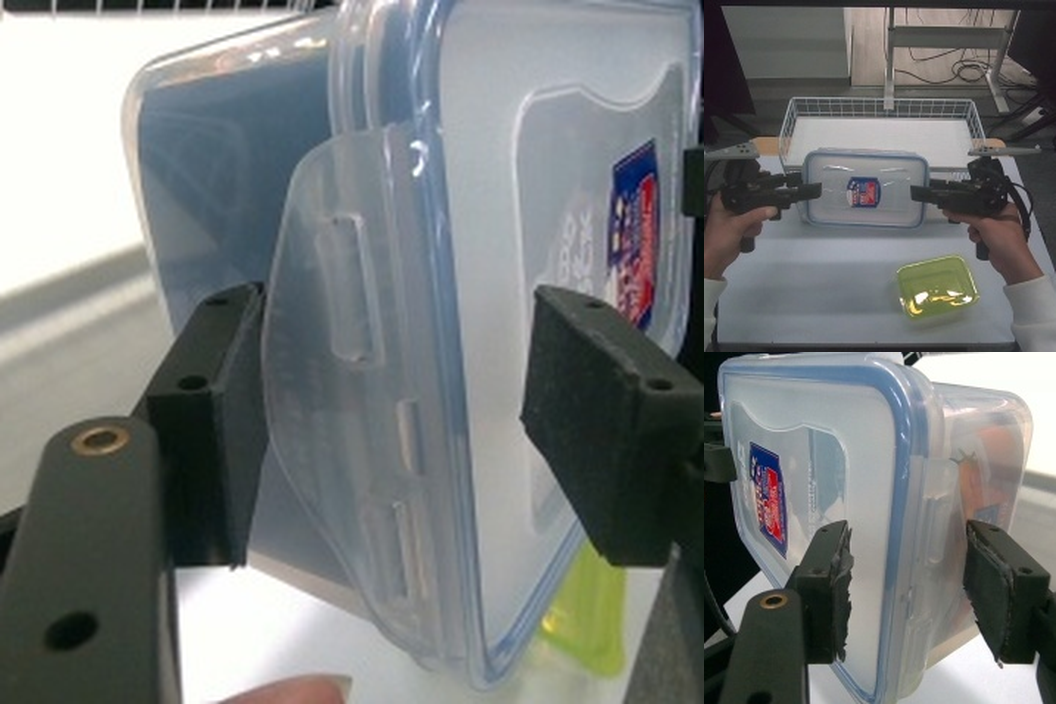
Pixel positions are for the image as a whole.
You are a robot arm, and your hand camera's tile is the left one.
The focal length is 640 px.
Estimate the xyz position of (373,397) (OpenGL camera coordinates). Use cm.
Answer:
(0.4, -0.8, -11.5)

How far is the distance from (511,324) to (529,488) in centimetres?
4.7

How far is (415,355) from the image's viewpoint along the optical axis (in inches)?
4.20

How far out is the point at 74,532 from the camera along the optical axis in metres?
0.061

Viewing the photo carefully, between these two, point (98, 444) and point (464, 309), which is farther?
point (464, 309)

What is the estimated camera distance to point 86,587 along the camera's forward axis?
5.5 centimetres

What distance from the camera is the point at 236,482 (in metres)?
0.087

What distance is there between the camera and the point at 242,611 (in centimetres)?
34.0

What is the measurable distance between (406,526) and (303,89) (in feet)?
0.272

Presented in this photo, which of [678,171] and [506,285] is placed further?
[678,171]

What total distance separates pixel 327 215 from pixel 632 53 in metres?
0.136

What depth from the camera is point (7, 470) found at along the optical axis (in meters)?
0.335

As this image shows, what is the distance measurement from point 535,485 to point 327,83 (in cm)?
11.3

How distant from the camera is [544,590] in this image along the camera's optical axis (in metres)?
0.178

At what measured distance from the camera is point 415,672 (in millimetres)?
348

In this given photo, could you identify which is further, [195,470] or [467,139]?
[467,139]

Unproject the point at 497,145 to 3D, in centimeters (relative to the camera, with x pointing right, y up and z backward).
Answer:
(2.9, 4.1, -12.6)
